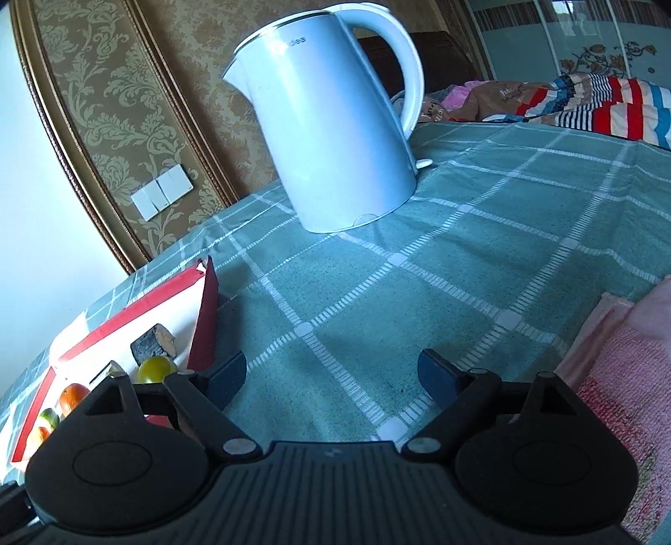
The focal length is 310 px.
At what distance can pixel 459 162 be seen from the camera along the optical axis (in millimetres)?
355

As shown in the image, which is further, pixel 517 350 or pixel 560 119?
pixel 560 119

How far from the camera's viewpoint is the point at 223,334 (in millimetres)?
257

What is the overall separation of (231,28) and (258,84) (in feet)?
3.119

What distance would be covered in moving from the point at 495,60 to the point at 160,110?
128.26 inches

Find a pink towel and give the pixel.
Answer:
[620,397]

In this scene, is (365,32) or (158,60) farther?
(365,32)

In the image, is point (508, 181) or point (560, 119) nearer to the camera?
point (508, 181)

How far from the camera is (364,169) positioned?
297mm

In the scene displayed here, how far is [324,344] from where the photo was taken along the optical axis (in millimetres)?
204

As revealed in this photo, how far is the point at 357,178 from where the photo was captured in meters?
0.300

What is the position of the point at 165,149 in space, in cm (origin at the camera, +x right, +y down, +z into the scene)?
(-48.2, -37.0, 75.7)

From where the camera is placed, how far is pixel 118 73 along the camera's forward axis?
23.50 inches

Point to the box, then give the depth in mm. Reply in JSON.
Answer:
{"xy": [204, 317], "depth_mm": 236}

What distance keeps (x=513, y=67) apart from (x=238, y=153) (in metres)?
3.036

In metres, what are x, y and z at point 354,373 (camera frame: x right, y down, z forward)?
(0.013, 0.055, 0.176)

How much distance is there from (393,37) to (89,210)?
80.8cm

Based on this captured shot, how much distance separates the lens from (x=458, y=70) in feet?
5.236

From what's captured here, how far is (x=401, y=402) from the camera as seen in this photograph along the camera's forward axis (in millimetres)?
148
